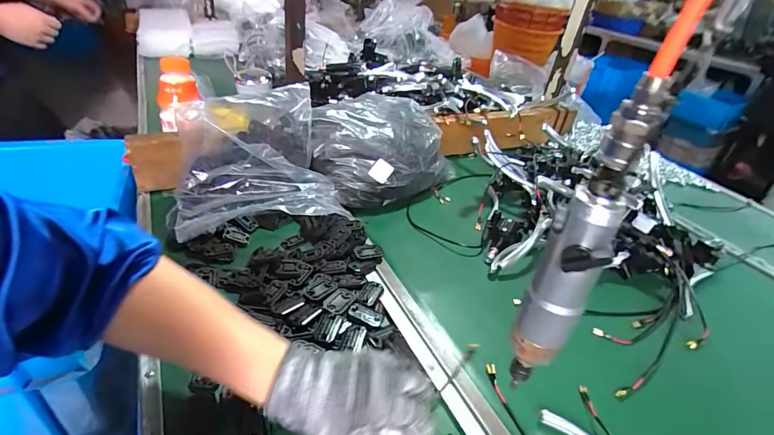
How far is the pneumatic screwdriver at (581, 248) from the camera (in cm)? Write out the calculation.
Edges: (641, 78), (528, 376)
Physical size parallel to the image plane ≈ 21.3 cm
Size in the image = √((641 − 528)² + (376 − 78)²) = 319 px
Focal length ≈ 390 px
Depth = focal length × physical size ÷ size in the image = 390 × 21.3 ÷ 319 = 26.0 cm
